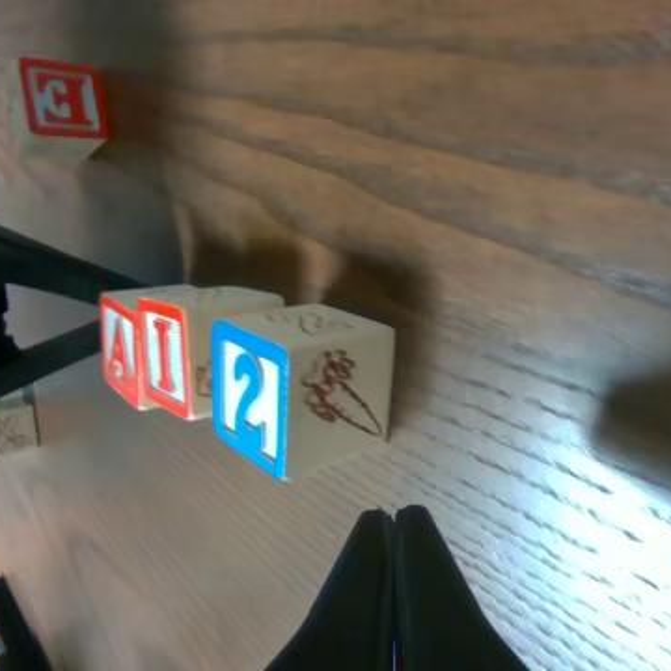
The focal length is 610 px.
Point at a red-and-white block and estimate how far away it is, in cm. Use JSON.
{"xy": [53, 90], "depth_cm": 22.8}
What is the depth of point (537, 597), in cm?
12.0
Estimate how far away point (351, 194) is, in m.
0.142
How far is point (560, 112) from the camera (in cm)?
10.2
